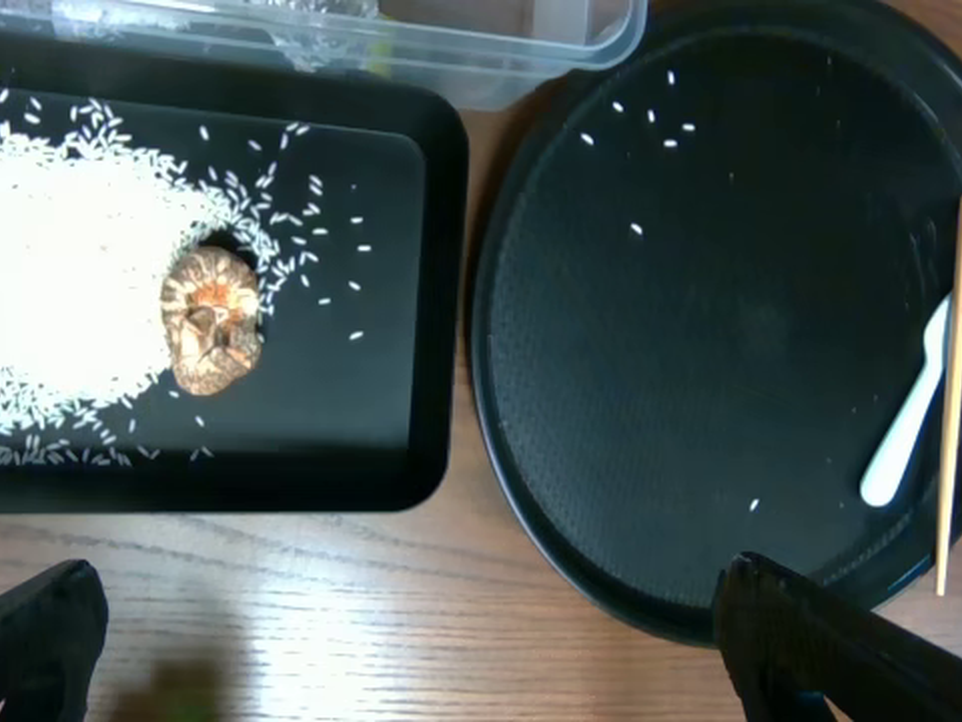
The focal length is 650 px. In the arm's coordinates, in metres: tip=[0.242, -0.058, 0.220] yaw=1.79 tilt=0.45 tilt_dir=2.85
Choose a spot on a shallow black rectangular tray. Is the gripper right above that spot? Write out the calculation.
Shallow black rectangular tray: at (329, 428)
Spot straight below the gripper: (301, 398)
Offset right in the picture ≈ 0.014 m
Offset up in the picture ≈ -0.015 m
Picture right, in the arm's axes = (cos(yaw), sin(yaw)) = (cos(1.79), sin(1.79)) = (-0.217, 0.976)
Picture up, in the arm's axes = (-sin(yaw), cos(yaw)) = (-0.976, -0.217)
Move = offset right · picture right + offset up · picture up = 0.014 · (-0.217, 0.976) + (-0.015) · (-0.976, -0.217) = (0.012, 0.017) m
New position = tip + move = (0.242, -0.058) + (0.012, 0.017) = (0.254, -0.041) m
Length of the move = √(0.012² + 0.017²) = 0.021 m
Lined up (within 0.02 m)? 0.021 ≥ 0.02, so no
